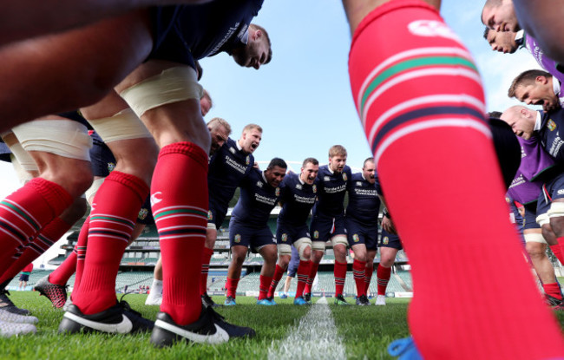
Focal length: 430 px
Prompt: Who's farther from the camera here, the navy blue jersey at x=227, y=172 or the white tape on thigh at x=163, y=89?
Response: navy blue jersey

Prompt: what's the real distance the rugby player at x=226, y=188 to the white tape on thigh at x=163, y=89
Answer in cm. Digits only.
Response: 248.9

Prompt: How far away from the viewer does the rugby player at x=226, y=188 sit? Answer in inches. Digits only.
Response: 142.4

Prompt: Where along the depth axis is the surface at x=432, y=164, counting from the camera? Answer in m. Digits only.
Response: 0.590

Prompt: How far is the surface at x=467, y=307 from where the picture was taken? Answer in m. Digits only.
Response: 0.559

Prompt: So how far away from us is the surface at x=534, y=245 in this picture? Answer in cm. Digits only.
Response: 321.4

